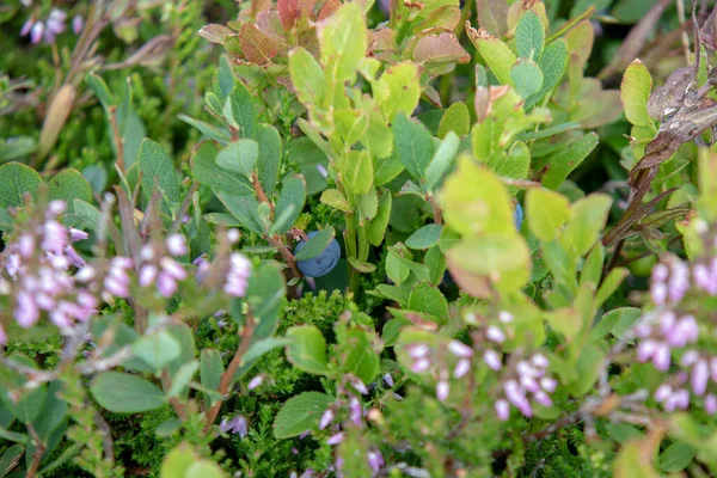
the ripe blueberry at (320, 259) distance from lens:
25.6 centimeters
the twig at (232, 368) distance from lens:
21.8 centimeters
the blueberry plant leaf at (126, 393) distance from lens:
21.5 centimeters
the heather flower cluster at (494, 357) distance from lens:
19.8 centimeters
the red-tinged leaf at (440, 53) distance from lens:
26.0 centimeters
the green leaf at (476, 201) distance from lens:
18.9 centimeters
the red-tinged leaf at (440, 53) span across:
0.8 centimeters
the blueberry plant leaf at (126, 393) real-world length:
1.3 centimeters
